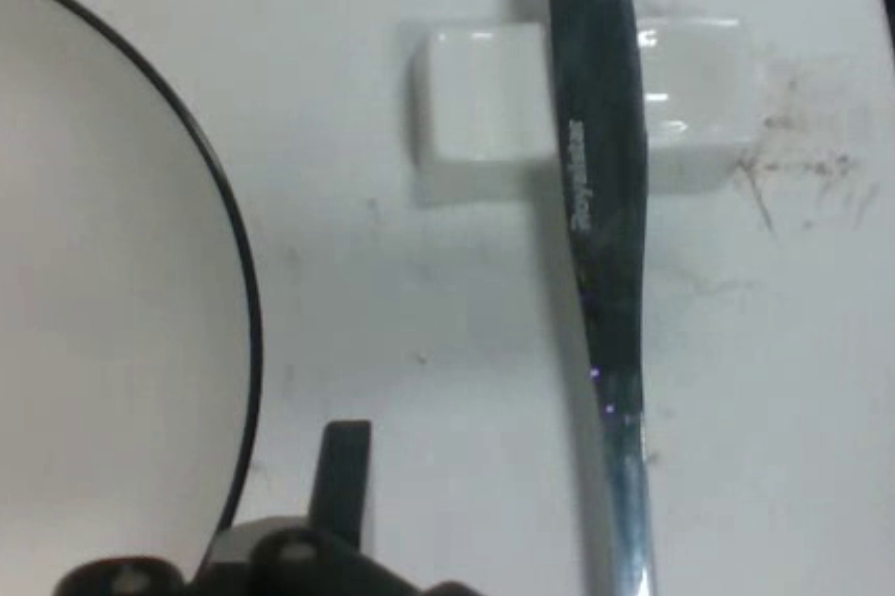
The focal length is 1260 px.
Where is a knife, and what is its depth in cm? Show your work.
Location: (593, 32)
Opposite edges: (572, 259), (642, 253)
Apparent size = sqrt((642 - 572)**2 + (259 - 253)**2) = 70 px
Real size ~ 1.5 cm
Depth = focal length * real size / apparent size = 1260 * 1.5 / 70 = 27.0 cm
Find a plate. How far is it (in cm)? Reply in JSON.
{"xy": [13, 324], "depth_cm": 27.2}
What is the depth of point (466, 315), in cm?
27.9
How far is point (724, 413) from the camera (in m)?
0.28
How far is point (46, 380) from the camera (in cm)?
27.0
